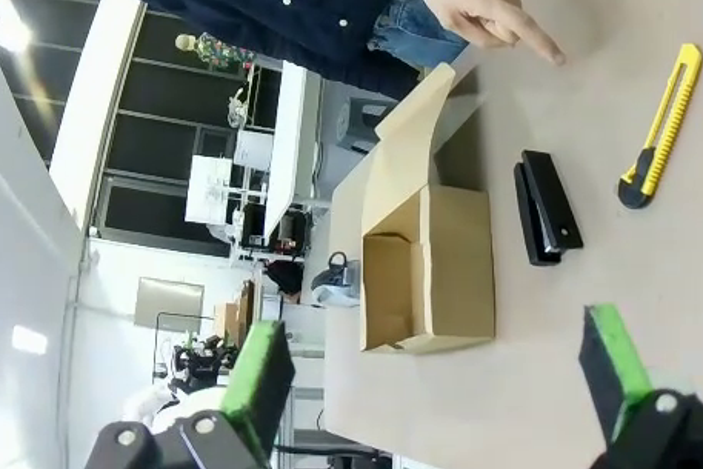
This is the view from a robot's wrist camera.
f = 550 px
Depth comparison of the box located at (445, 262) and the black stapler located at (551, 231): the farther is the box.
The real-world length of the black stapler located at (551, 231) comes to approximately 11.7 centimetres.
